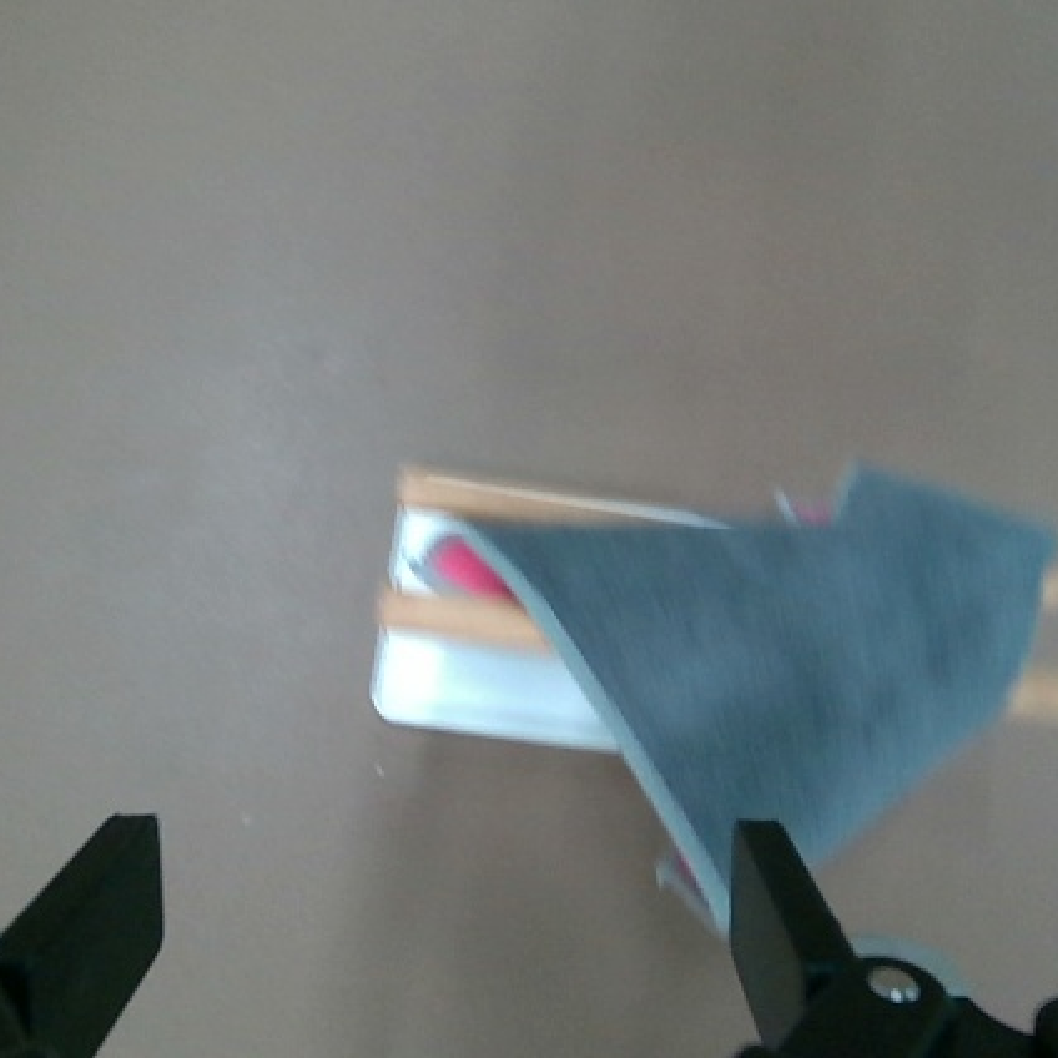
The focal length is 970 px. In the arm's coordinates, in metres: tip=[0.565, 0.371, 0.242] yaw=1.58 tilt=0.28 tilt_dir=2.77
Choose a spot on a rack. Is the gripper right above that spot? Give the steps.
Rack: at (457, 689)
Going straight down, the gripper lands at: (429, 722)
Offset right in the picture ≈ 0.012 m
Offset up in the picture ≈ 0.013 m
Picture right, in the arm's axes = (cos(yaw), sin(yaw)) = (cos(1.58), sin(1.58)) = (-0.009, 1.000)
Picture up, in the arm's axes = (-sin(yaw), cos(yaw)) = (-1.000, -0.009)
Move = offset right × picture right + offset up × picture up = 0.012 × (-0.009, 1.000) + 0.013 × (-1.000, -0.009) = (-0.013, 0.012) m
Target = tip + move = (0.565, 0.371) + (-0.013, 0.012) = (0.552, 0.383) m
Distance to move = √((-0.013)² + 0.012²) = 0.018 m
Lined up (within 0.02 m)? 0.018 < 0.02, so yes
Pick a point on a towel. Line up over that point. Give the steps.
Towel: at (802, 660)
Going straight down, the gripper lands at: (429, 722)
Offset right in the picture ≈ 0.093 m
Offset up in the picture ≈ 0.026 m
Picture right, in the arm's axes = (cos(yaw), sin(yaw)) = (cos(1.58), sin(1.58)) = (-0.009, 1.000)
Picture up, in the arm's axes = (-sin(yaw), cos(yaw)) = (-1.000, -0.009)
Move = offset right × picture right + offset up × picture up = 0.093 × (-0.009, 1.000) + 0.026 × (-1.000, -0.009) = (-0.027, 0.093) m
Target = tip + move = (0.565, 0.371) + (-0.027, 0.093) = (0.538, 0.464) m
Distance to move = √((-0.027)² + 0.093²) = 0.097 m
Lined up before moving (within 0.02 m)? 0.097 ≥ 0.02, so no
